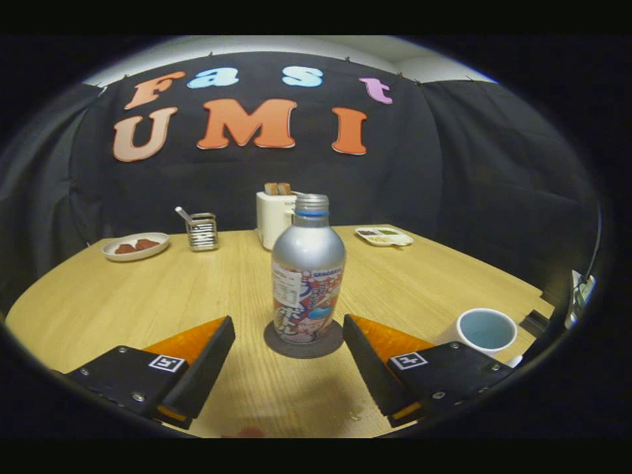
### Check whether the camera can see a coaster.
yes

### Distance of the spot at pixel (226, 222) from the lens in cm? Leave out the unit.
69.7

